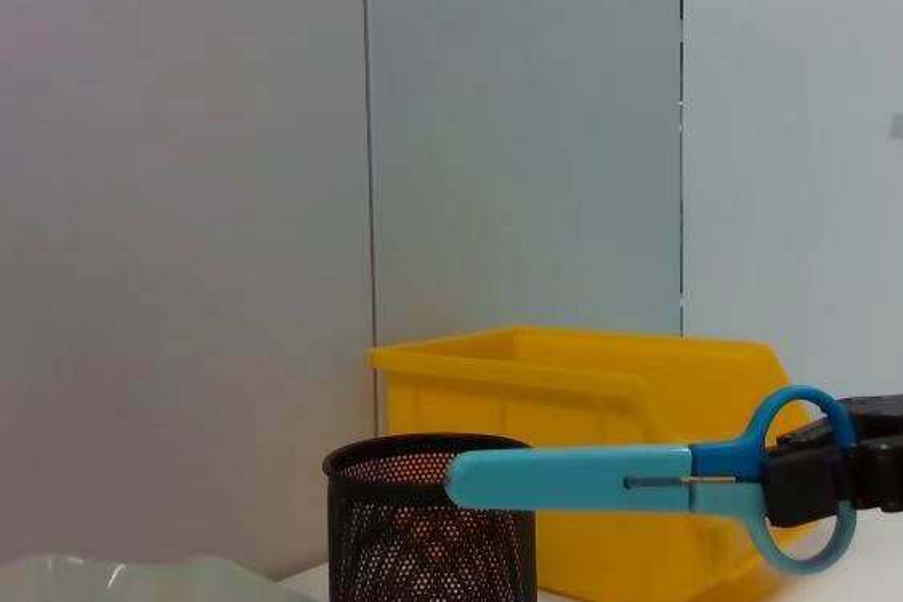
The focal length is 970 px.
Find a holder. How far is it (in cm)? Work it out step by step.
Pixel: (430, 551)
Edges: (329, 548), (534, 548)
Size in the image = 534 - 329 = 205 px
Physical size ~ 7.5 cm
Depth = focal length * physical size / size in the image = 970 * 7.5 / 205 = 35.5 cm
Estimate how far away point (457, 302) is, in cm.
65.3
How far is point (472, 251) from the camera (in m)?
0.664
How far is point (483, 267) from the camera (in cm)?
67.4
